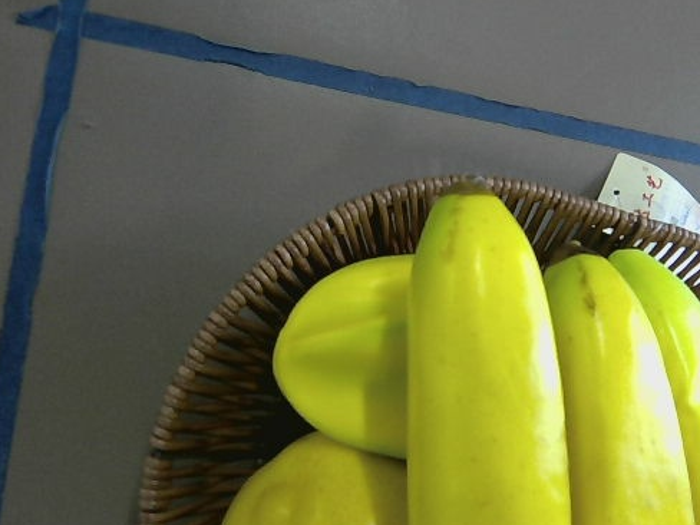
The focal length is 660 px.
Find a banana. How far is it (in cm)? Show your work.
Location: (489, 492)
Edge pixels: (409, 403), (561, 403)
Span in the image = 561 - 409 = 152 px
Physical span ≈ 3.8 cm
Distance = focal length * physical span / span in the image = 660 * 3.8 / 152 = 16.5 cm
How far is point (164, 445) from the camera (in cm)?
20.9
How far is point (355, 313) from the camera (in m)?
0.210
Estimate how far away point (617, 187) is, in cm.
29.7
